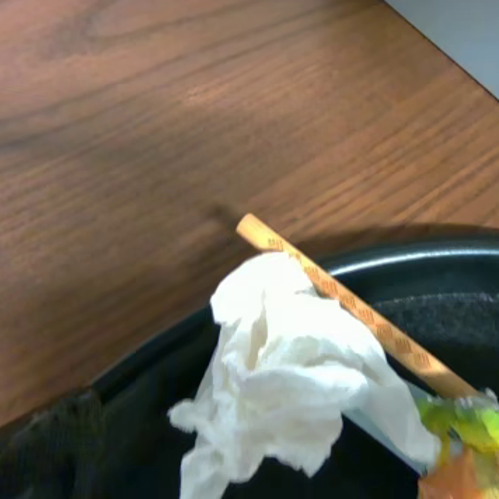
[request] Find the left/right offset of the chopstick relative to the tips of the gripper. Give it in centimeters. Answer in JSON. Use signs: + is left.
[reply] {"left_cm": -3.9}
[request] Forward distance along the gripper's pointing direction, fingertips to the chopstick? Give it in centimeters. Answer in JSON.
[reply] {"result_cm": 3.2}
